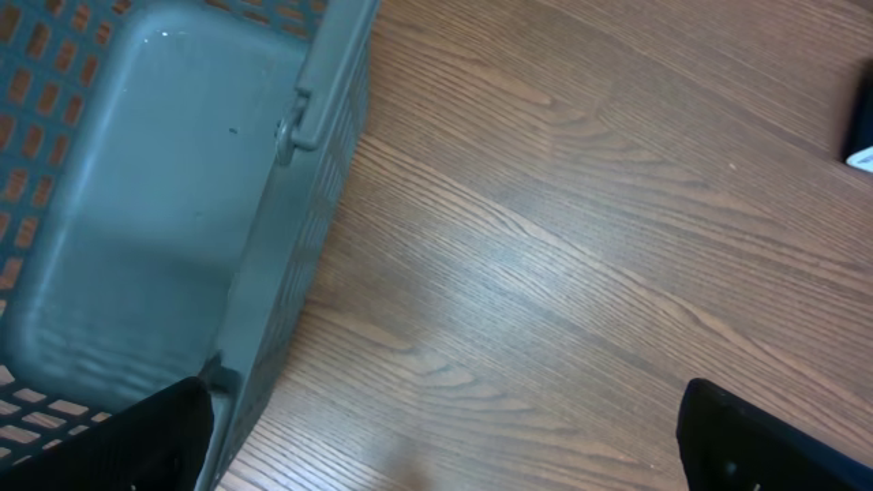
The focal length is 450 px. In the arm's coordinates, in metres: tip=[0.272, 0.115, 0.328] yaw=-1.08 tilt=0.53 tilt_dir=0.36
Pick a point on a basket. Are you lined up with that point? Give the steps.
Basket: at (183, 102)
Where the gripper would land: (410, 304)
Error right in the image ≈ -0.216 m
Error up in the image ≈ 0.187 m
Image right, in the arm's axes = (cos(yaw), sin(yaw)) = (cos(-1.08), sin(-1.08)) = (0.471, -0.882)
Image up, in the arm's axes = (-sin(yaw), cos(yaw)) = (0.882, 0.471)
Move = error right × image right + error up × image up = -0.216 × (0.471, -0.882) + 0.187 × (0.882, 0.471) = (0.063, 0.279) m
Target = tip + move = (0.272, 0.115) + (0.063, 0.279) = (0.335, 0.394) m
Distance to move = √(0.063² + 0.279²) = 0.286 m
Lined up (within 0.02 m)? 0.286 ≥ 0.02, so no
